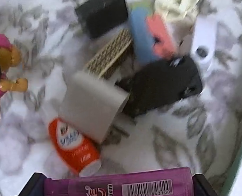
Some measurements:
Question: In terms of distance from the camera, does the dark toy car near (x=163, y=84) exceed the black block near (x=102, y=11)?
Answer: nope

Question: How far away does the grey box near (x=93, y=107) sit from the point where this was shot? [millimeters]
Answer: approximately 153 millimeters

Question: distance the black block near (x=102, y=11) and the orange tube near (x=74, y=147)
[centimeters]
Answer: approximately 13.8 centimeters

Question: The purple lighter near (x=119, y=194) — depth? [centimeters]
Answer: approximately 9.8 centimeters

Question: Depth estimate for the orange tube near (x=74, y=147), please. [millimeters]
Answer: approximately 153 millimeters

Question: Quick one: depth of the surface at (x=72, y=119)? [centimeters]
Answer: approximately 16.1 centimeters

